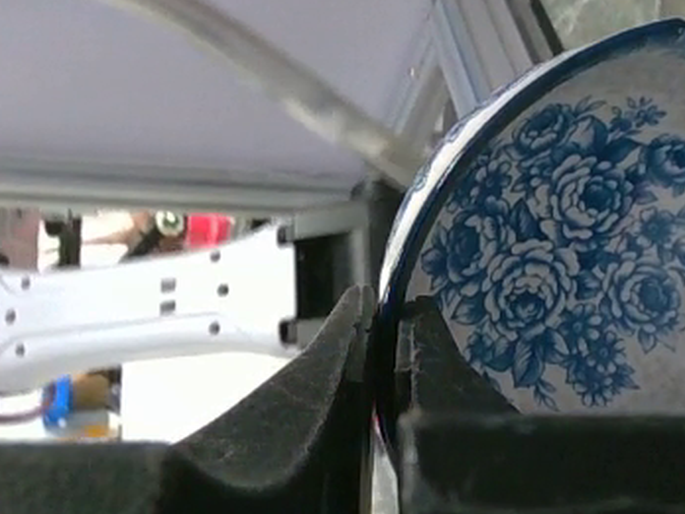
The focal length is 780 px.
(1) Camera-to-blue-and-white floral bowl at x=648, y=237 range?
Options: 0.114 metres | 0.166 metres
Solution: 0.166 metres
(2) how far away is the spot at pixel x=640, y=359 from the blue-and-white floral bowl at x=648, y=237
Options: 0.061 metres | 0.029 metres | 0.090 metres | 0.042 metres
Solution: 0.029 metres
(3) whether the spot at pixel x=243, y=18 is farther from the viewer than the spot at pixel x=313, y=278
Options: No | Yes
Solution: Yes
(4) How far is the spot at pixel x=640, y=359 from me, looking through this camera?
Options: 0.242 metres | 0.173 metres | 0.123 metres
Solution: 0.173 metres
